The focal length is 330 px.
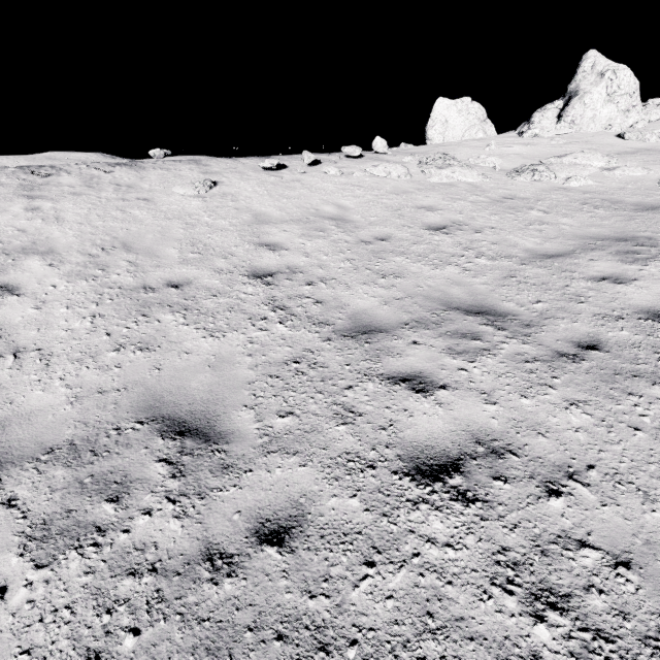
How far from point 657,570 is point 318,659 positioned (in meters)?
2.17

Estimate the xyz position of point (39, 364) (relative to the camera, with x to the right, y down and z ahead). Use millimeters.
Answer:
(-3342, 398, 3799)

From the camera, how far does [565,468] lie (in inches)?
106

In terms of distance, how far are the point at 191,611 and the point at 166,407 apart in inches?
73.9

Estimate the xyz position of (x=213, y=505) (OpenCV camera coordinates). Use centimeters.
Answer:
(-89, 134, 252)

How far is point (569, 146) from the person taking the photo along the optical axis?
37.8ft

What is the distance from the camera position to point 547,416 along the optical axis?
3.15m

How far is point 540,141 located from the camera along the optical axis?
12398 millimetres

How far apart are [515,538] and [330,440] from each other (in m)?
1.54

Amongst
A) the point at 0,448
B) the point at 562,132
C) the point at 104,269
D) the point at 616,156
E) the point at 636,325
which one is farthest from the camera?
the point at 562,132

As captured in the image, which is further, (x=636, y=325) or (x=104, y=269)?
(x=104, y=269)

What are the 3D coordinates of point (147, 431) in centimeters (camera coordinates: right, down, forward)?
(-173, 96, 313)

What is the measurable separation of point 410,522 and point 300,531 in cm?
80

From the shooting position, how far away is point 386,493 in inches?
102

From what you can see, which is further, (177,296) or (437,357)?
(177,296)

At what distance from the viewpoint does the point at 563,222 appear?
24.5 feet

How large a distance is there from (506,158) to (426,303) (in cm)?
959

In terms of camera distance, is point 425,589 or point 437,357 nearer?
point 425,589

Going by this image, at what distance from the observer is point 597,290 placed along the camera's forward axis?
5.05 metres

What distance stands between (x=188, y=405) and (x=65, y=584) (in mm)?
1581

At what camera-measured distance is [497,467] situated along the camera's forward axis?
273cm

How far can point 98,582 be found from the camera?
2096 mm

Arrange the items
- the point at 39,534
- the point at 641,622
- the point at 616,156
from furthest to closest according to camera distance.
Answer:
the point at 616,156
the point at 39,534
the point at 641,622
